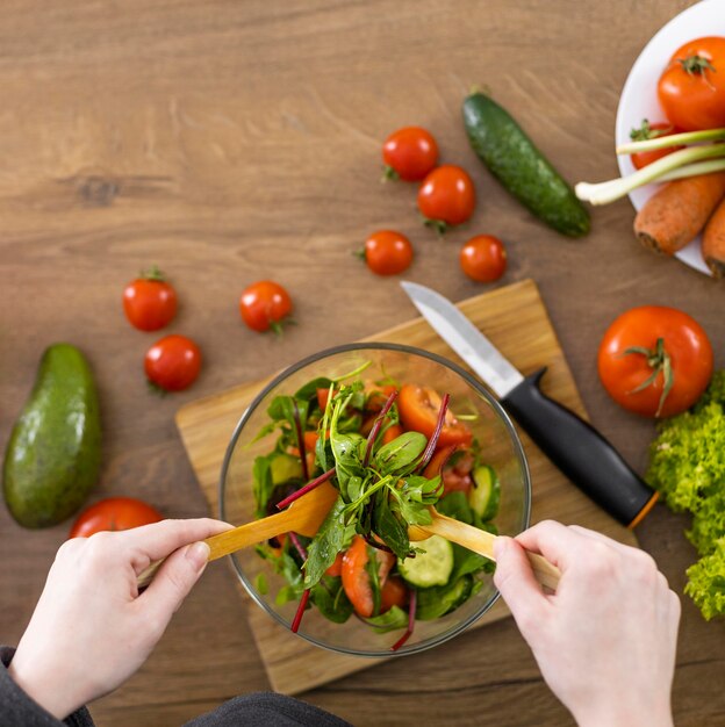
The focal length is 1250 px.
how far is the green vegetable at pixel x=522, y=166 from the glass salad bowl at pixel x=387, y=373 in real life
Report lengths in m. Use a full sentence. Taking depth into account, the glass salad bowl at pixel x=387, y=373 and the green vegetable at pixel x=522, y=166 are 0.169 meters apart.
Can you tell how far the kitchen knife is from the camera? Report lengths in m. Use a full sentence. The camera is separated from the kitchen knife by 0.804 meters.
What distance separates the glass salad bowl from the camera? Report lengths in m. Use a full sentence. The distance from the camera to the glass salad bowl is 0.798 meters.
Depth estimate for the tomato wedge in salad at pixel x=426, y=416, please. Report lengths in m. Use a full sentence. In this image, the depth of the tomato wedge in salad at pixel x=426, y=416 is roughly 0.756 meters.
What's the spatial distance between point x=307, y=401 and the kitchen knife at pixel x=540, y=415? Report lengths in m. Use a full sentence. Measured in 3D, the distance from point x=307, y=401 to the kitchen knife at pixel x=540, y=415 is 0.152 meters.
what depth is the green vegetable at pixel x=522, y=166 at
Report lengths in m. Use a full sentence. The picture puts the green vegetable at pixel x=522, y=166 at a depth of 0.834 meters.
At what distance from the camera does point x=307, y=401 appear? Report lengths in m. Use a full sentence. Point x=307, y=401 has a depth from the camera of 0.776 meters.
